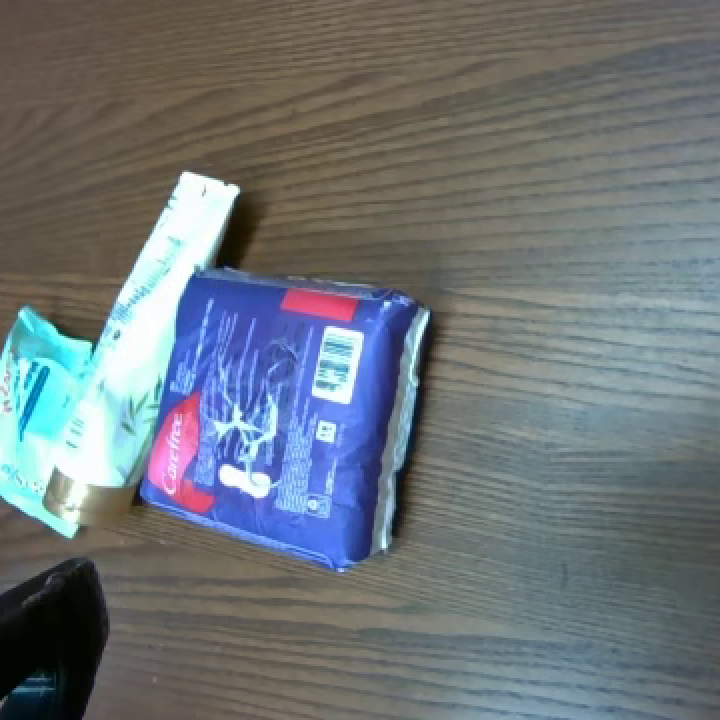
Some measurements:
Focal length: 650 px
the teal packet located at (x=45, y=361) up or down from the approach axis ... down
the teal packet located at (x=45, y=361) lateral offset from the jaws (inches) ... left 9.1
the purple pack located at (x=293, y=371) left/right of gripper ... left
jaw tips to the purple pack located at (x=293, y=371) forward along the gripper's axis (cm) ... 19.7
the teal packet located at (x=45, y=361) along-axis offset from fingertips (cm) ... 29.0
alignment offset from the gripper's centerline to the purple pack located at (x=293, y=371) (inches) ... left 2.2; down 2.3
